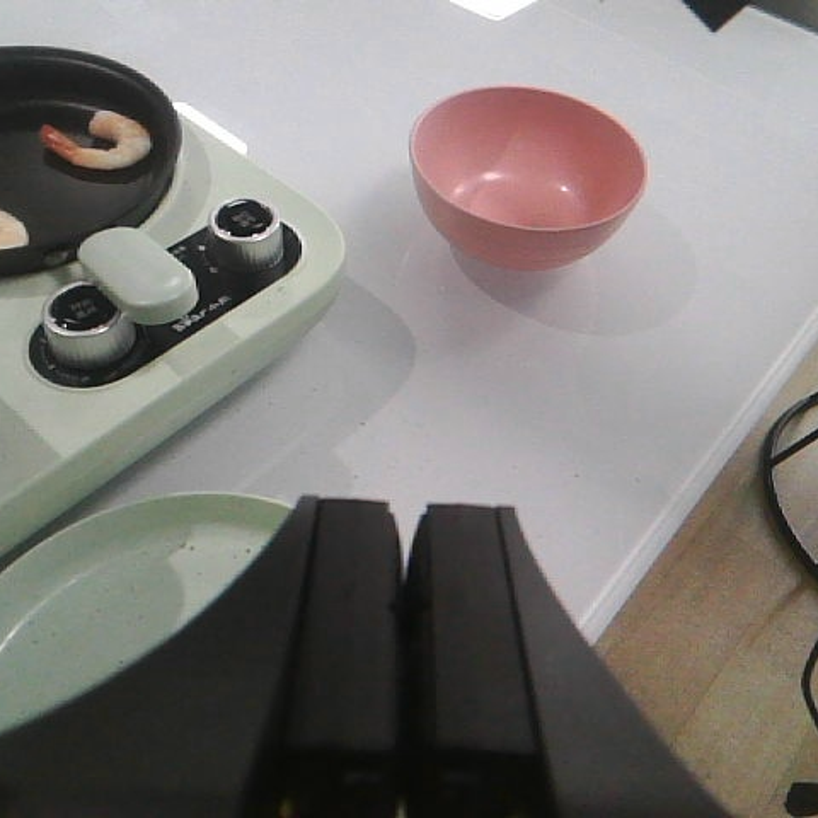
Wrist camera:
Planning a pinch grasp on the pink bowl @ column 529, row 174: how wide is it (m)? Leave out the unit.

0.13

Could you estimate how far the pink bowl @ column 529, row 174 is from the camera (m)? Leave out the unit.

0.52

